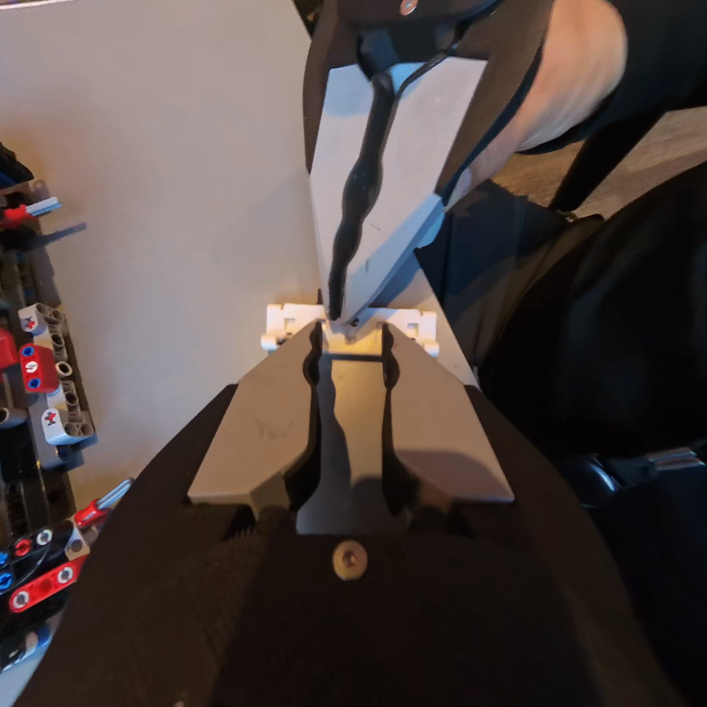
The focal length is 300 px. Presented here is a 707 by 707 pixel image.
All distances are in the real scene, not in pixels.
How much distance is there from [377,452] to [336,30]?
0.18 metres

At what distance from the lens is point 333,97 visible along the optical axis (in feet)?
0.40

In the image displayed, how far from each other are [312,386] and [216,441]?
0.04 meters

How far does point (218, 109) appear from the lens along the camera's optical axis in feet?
0.65

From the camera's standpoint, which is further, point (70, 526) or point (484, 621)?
point (70, 526)

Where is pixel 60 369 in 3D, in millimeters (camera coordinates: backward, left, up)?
(-149, 147, -8)

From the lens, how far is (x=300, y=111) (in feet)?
0.65

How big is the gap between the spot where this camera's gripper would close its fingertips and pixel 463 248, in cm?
18.0

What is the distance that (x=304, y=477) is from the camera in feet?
0.23

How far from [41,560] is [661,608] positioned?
0.26m

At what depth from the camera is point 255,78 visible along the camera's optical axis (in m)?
0.20

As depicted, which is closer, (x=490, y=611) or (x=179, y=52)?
(x=490, y=611)

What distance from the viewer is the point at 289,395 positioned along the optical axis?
3.52 inches

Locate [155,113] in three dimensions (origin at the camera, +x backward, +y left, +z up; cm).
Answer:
(-19.5, 13.0, 15.8)

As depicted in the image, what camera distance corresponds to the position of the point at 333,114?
0.12m

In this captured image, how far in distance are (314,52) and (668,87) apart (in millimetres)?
209

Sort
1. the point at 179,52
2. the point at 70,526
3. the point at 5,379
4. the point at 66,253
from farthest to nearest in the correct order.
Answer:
1. the point at 179,52
2. the point at 66,253
3. the point at 5,379
4. the point at 70,526

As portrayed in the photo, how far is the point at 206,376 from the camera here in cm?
15.5

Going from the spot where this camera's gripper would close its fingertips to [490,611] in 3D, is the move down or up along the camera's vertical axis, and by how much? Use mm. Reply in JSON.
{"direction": "down", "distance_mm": 53}

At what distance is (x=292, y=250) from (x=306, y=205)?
3.2 cm

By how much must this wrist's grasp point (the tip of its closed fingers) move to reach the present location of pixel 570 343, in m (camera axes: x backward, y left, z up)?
(-0.024, -0.129, -0.009)

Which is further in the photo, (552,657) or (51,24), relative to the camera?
(51,24)

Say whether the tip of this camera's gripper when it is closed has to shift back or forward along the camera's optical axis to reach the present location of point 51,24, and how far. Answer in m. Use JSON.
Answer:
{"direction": "forward", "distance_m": 0.060}

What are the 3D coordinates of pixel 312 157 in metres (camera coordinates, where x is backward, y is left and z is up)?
(-0.130, 0.018, 0.086)

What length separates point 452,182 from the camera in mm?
107

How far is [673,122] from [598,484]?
1630 millimetres

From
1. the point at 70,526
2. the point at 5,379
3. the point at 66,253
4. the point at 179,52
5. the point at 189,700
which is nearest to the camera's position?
the point at 189,700
